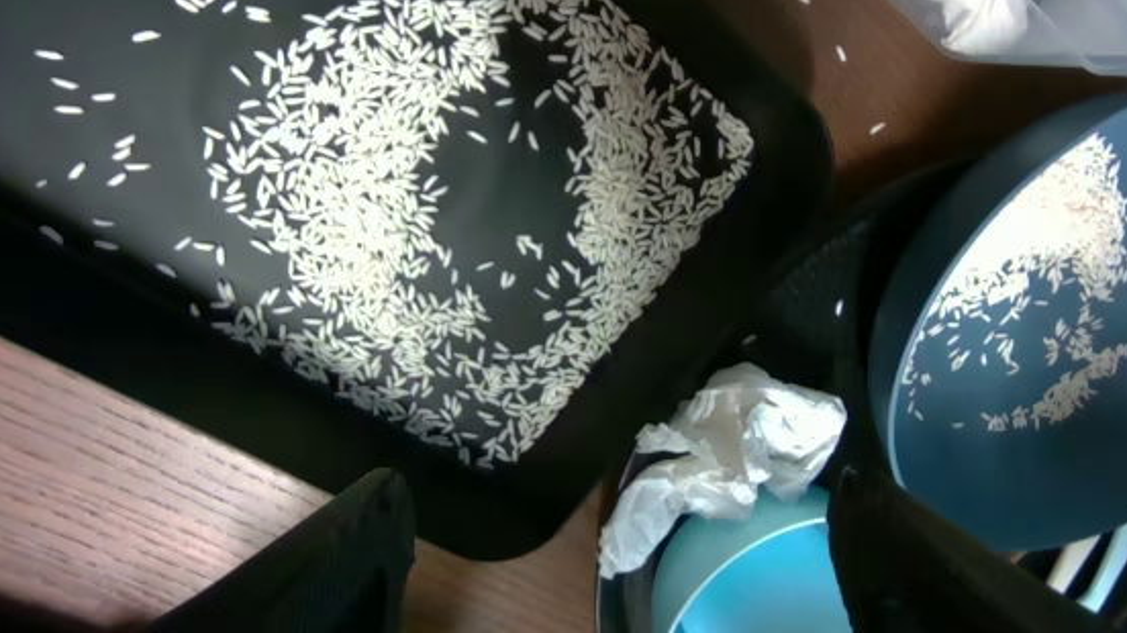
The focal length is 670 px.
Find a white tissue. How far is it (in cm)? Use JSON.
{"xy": [756, 427], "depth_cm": 24.1}
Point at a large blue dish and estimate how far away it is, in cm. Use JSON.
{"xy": [1038, 489], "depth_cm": 30.0}
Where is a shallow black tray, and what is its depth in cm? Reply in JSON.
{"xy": [90, 309], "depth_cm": 19.5}
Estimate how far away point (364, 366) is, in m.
0.23
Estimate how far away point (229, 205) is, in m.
0.21
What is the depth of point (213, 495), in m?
0.23
